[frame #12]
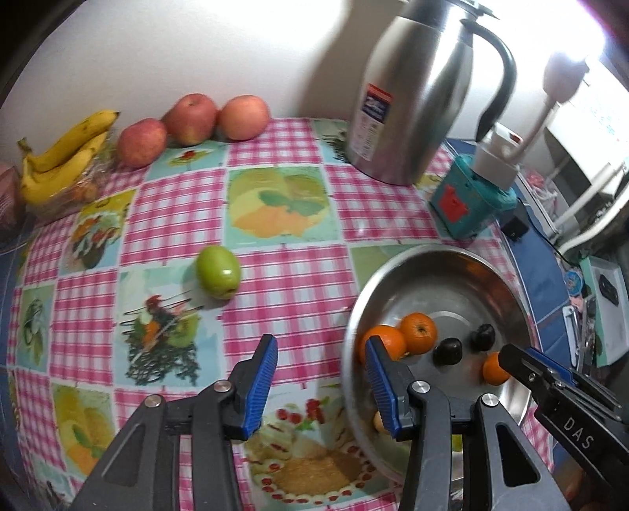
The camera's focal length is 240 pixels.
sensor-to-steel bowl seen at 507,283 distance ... 21.3 centimetres
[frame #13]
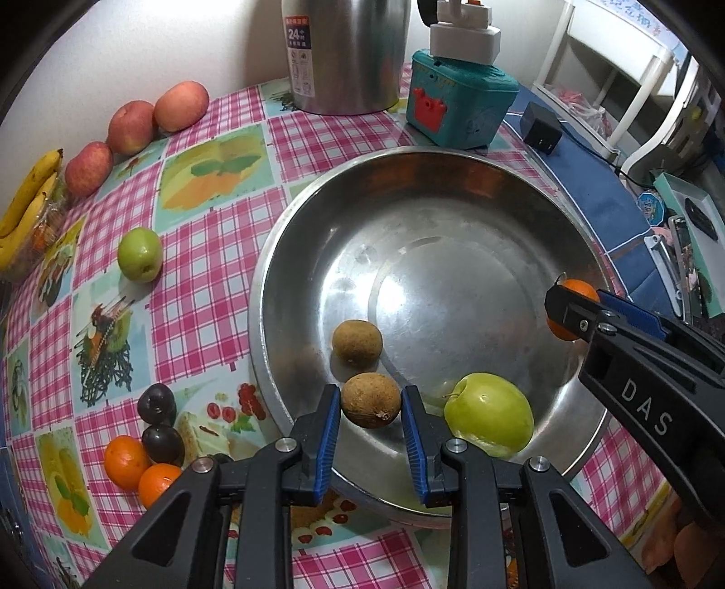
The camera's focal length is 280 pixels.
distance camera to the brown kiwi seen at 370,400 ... 11.1 centimetres
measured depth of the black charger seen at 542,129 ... 20.9 centimetres
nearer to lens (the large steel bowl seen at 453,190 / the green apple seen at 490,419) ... the green apple
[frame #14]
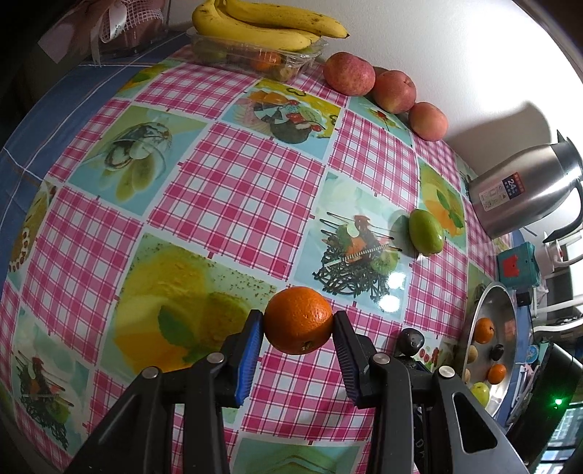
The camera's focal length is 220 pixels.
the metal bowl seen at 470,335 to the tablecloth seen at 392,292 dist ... 11.9 centimetres
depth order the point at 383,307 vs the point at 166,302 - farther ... the point at 383,307
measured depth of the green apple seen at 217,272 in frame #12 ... 17.6 centimetres
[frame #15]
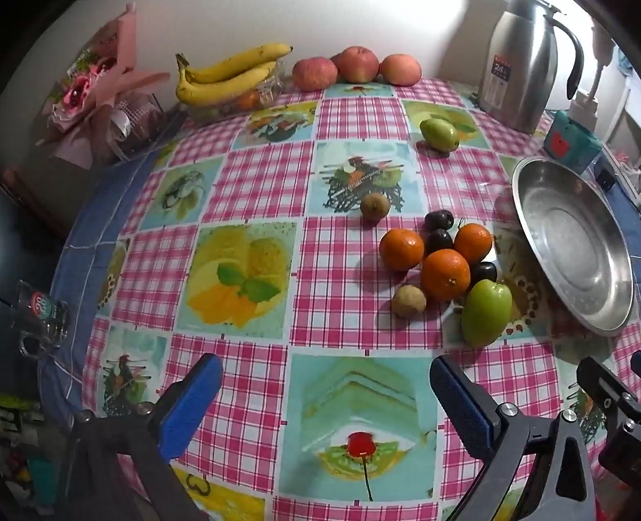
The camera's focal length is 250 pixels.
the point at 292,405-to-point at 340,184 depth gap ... 9.5 centimetres
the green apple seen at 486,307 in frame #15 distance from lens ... 14.5 centimetres
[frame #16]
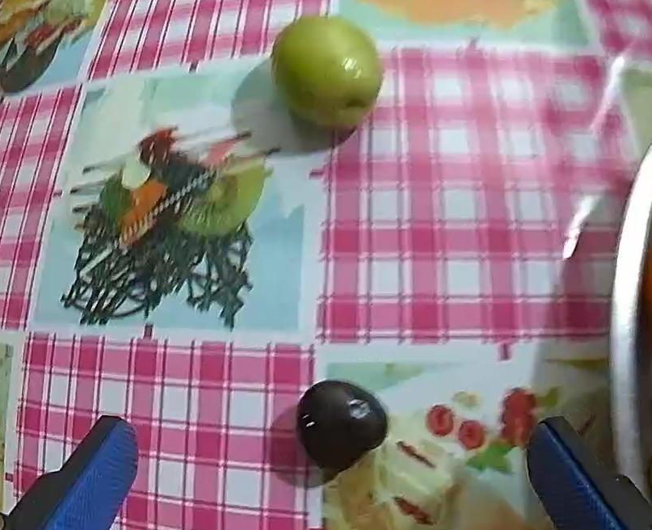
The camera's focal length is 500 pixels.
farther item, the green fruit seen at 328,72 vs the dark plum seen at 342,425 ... the green fruit
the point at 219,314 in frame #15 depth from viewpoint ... 21.1 centimetres
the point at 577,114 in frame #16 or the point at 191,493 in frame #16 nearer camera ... the point at 191,493 in frame #16
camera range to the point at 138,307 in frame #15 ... 22.9 centimetres
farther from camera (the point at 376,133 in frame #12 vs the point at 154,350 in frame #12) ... the point at 376,133 in frame #12
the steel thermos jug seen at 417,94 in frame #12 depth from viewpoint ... 18.0 centimetres
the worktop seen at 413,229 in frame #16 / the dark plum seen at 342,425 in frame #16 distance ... 7.1 centimetres
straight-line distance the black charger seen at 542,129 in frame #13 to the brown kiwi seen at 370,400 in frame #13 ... 32.6 centimetres
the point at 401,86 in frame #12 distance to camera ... 17.8 centimetres
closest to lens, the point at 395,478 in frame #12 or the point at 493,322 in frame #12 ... the point at 395,478 in frame #12
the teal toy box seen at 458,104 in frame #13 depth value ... 16.3 centimetres
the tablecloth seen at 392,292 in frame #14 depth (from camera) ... 20.0 centimetres
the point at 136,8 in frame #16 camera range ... 22.7 centimetres
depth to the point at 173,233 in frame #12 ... 21.7 centimetres
